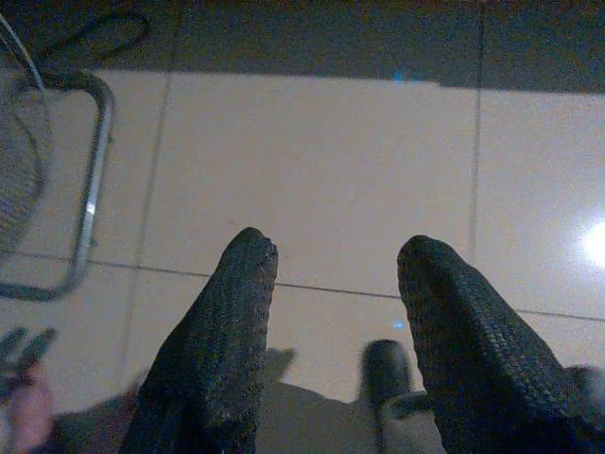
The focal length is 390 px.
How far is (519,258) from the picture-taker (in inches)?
24.73

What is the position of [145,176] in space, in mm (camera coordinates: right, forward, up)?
(-294, 720, 95)

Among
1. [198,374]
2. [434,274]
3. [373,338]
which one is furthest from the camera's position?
[373,338]

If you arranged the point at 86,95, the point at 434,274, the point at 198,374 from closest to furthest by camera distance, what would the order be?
the point at 198,374 < the point at 434,274 < the point at 86,95

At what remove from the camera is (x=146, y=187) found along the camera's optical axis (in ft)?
2.35

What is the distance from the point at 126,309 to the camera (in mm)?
690

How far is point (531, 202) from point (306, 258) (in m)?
0.39

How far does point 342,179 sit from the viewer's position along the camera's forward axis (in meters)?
0.68

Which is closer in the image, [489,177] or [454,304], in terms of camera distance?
[454,304]

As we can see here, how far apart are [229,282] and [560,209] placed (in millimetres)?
709

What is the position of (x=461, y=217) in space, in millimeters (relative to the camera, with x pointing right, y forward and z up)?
(264, 647, 18)

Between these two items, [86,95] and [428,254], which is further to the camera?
[86,95]

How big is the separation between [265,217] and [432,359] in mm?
612

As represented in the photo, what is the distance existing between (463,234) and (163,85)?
61.7 centimetres

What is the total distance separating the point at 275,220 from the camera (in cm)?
68.1

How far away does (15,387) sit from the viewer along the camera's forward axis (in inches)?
26.40

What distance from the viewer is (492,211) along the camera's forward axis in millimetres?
644

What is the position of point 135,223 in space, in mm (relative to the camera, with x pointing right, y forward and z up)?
(-307, 709, 7)

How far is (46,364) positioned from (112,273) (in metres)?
0.20

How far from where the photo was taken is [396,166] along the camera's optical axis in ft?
2.20

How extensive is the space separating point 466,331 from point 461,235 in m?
0.62

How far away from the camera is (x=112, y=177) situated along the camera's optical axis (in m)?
0.72

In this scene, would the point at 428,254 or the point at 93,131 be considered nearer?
the point at 428,254
